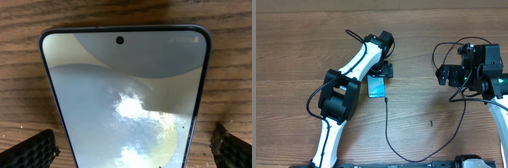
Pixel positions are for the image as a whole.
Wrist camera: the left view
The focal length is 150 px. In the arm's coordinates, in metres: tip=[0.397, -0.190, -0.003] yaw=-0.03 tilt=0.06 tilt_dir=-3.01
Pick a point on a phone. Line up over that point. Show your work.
Phone: at (124, 93)
Spot straight below the gripper: (127, 137)
Error right in the image: about -0.002 m
Error up in the image: about 0.032 m
Image right, in the arm's axes = (cos(yaw), sin(yaw)) = (cos(-0.03), sin(-0.03)) = (1.000, -0.030)
Image up, in the arm's axes = (-sin(yaw), cos(yaw)) = (0.030, 1.000)
Move = error right * image right + error up * image up = -0.002 * (1.000, -0.030) + 0.032 * (0.030, 1.000) = (-0.001, 0.032) m
Goal = tip + move = (0.397, -0.190) + (-0.001, 0.032) = (0.396, -0.158) m
Distance to move = sqrt((-0.001)^2 + 0.032^2) = 0.032 m
Lined up before the move (within 0.02 m)? 0.032 >= 0.02, so no
